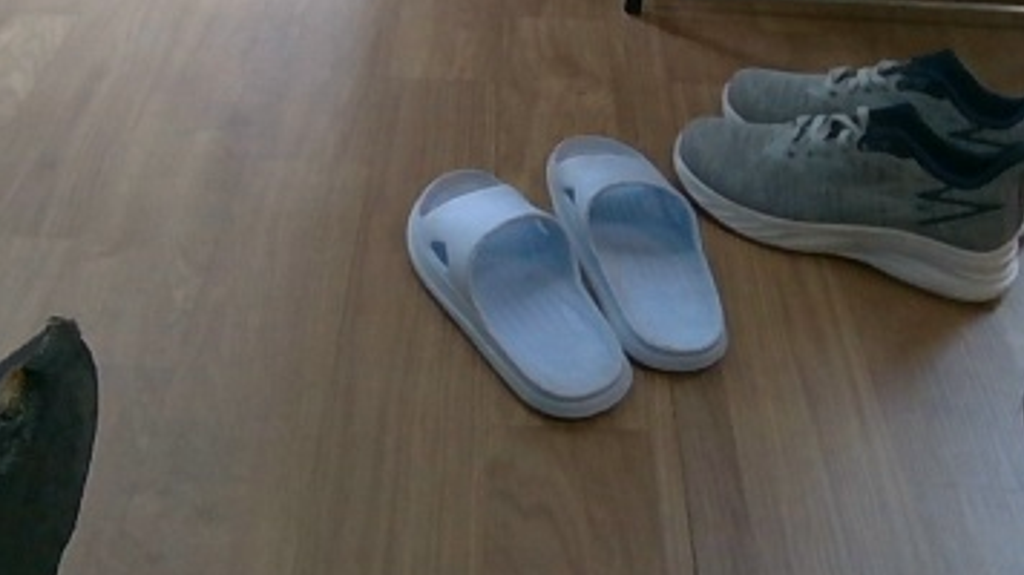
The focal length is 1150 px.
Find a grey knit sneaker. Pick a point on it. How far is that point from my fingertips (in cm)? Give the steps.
Where the fingertips would meet: pixel (549, 359), depth ~ 10.2 cm
Grey knit sneaker: pixel (867, 188), depth ~ 83.8 cm
Forward = object depth - fingertip depth = 83.8 - 10.2 = 73.6 cm
Right of the fingertips ~ 29.8 cm
Down from the fingertips ~ 3.0 cm
Straight-line distance = sqrt(forward**2 + right**2 + down**2) = sqrt(73.6**2 + 29.8**2 + 3.0**2) = 79.5 cm
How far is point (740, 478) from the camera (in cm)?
69.7
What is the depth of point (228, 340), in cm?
78.4
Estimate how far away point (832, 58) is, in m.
1.111
